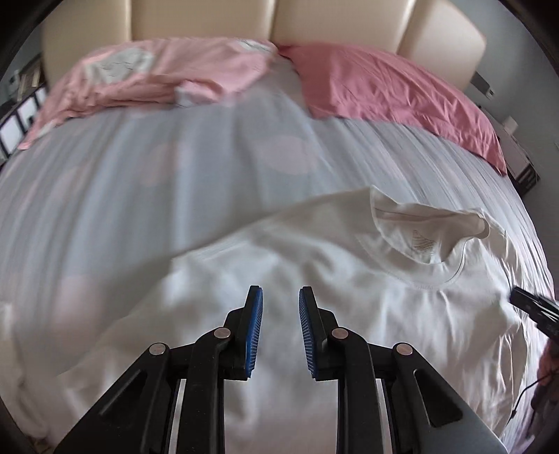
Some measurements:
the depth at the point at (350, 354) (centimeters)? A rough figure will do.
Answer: 6 centimeters
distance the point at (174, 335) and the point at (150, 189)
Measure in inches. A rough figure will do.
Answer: 6 inches
